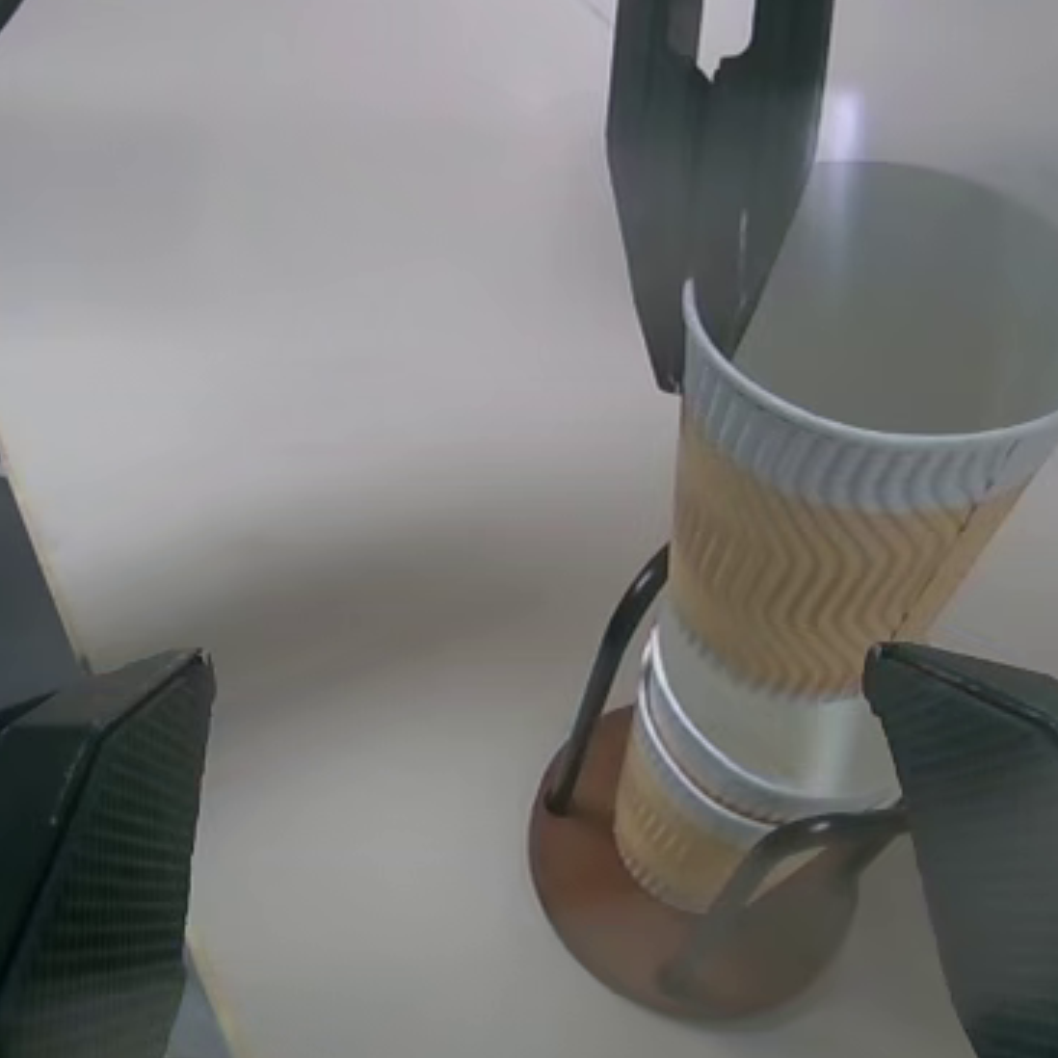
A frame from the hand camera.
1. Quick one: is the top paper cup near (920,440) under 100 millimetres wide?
Yes.
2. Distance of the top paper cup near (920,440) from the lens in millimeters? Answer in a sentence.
It's about 170 millimetres away.
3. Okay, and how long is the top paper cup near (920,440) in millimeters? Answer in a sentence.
It measures roughly 99 millimetres.
